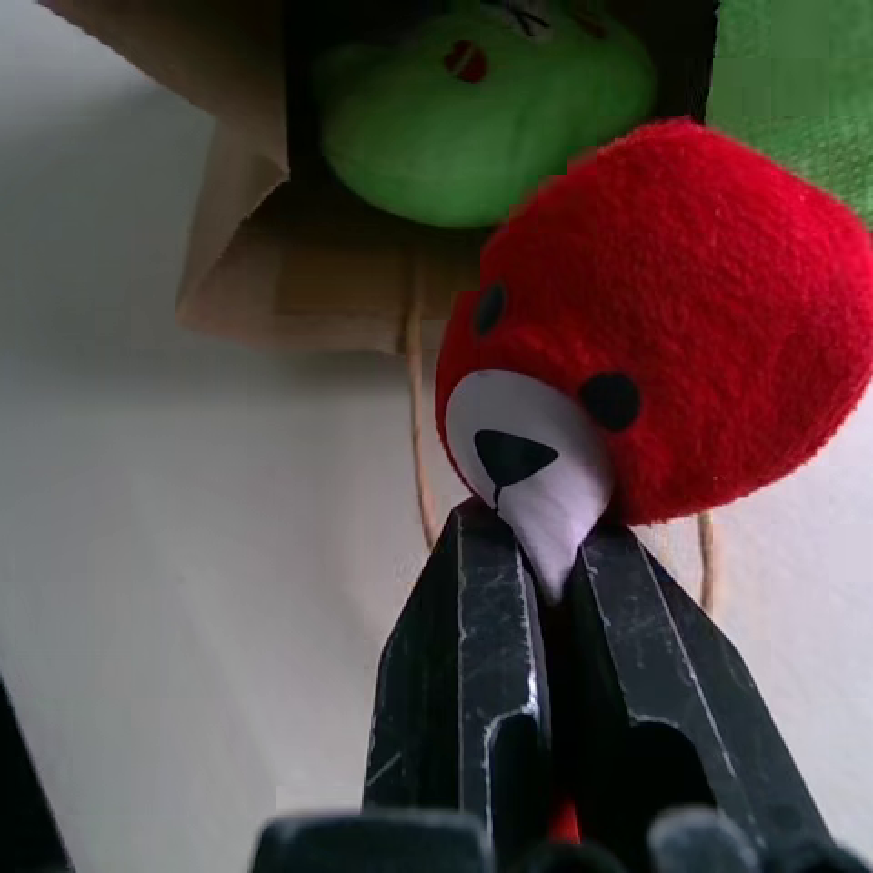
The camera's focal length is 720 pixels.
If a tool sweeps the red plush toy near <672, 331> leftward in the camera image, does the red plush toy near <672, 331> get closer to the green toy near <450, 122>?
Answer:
yes
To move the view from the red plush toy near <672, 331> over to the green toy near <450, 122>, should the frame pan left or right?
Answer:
left
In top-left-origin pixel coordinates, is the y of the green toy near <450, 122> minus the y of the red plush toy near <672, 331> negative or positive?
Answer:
negative
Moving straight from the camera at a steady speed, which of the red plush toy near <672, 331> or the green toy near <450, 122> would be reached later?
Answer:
the green toy
